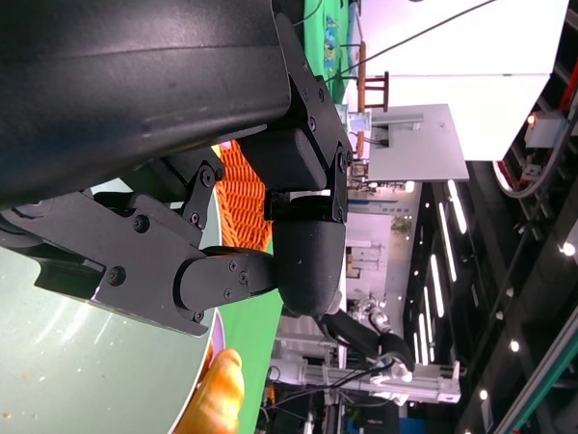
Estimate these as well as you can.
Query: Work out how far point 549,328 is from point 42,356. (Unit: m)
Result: 5.40 m
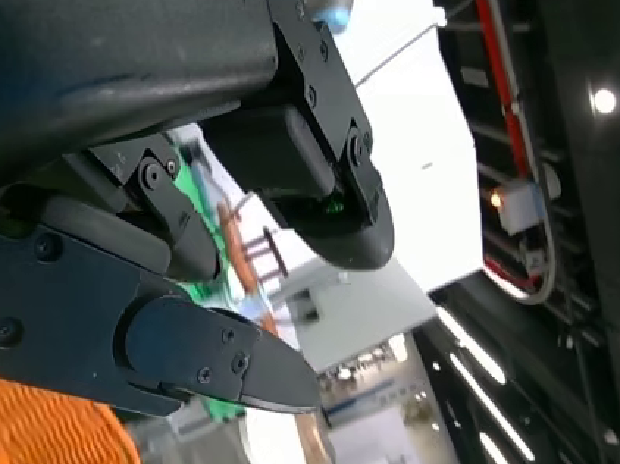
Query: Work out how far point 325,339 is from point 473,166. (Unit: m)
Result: 1.17 m
